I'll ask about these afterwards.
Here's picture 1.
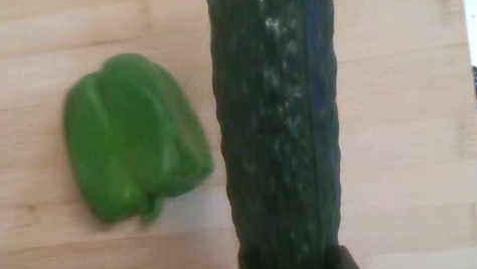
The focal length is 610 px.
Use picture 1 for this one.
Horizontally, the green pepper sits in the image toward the left.
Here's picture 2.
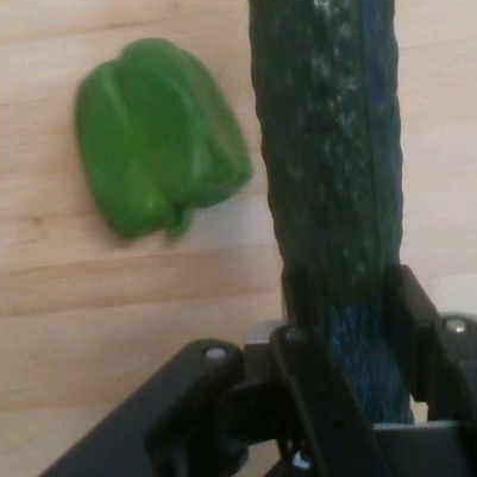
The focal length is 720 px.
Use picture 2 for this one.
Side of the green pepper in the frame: left.
